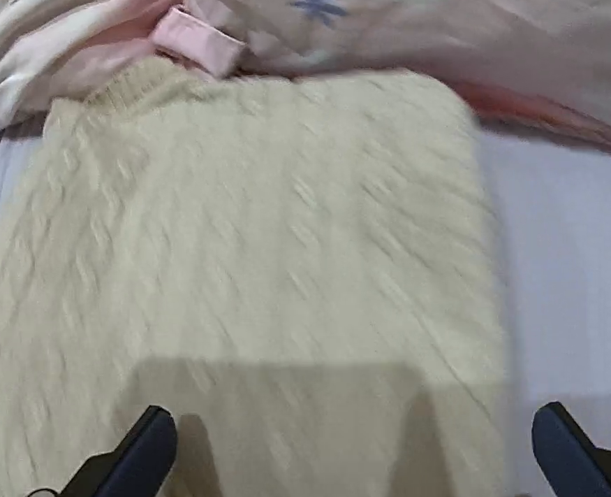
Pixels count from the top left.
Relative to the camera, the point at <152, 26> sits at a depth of 0.233 meters.
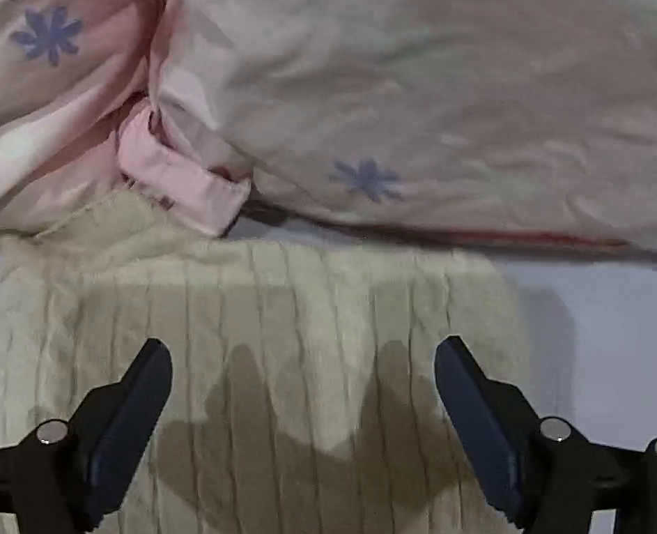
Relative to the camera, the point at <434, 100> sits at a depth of 0.146 meters.
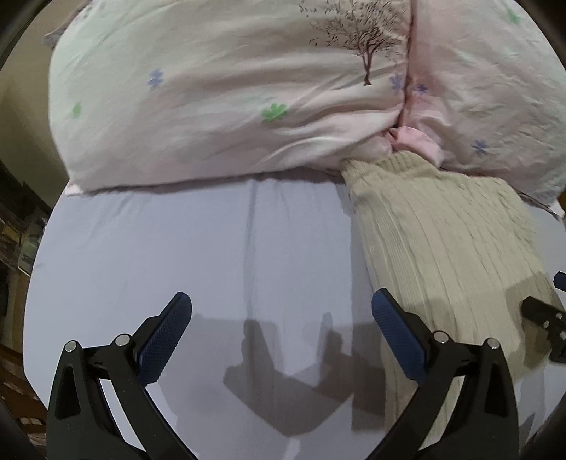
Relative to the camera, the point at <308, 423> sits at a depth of 0.097 meters.
